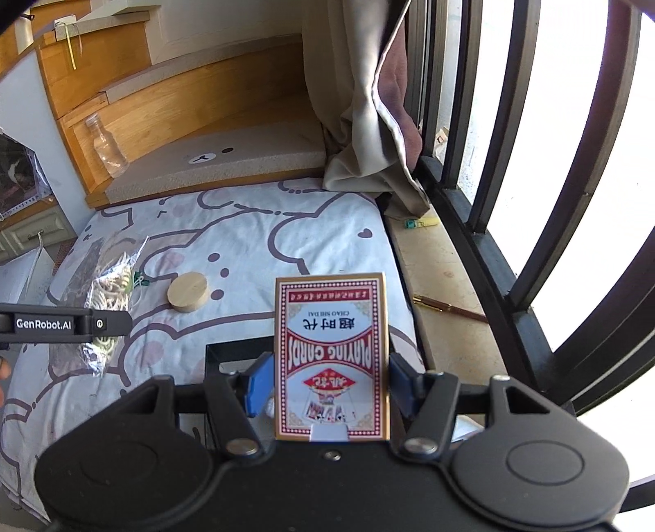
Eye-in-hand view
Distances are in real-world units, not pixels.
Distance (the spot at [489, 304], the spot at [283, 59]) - 950 millimetres
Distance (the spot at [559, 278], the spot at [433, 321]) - 211 millimetres
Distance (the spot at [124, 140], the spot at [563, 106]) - 887 millimetres
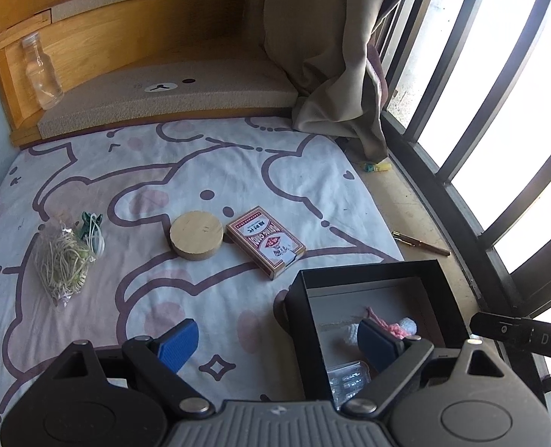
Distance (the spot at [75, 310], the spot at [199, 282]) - 157 millimetres
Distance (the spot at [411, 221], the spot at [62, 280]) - 592 millimetres
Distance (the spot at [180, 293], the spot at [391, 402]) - 275 millimetres
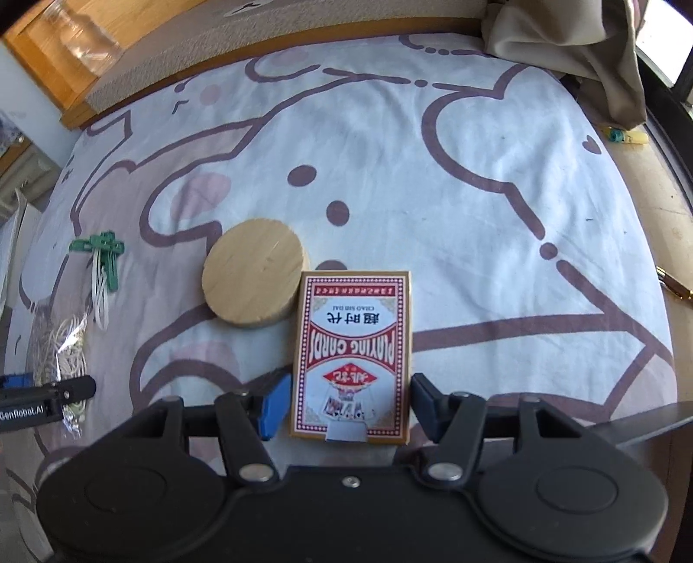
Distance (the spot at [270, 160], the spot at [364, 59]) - 162 millimetres
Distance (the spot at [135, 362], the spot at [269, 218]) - 138 millimetres
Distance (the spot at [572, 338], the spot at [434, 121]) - 186 millimetres
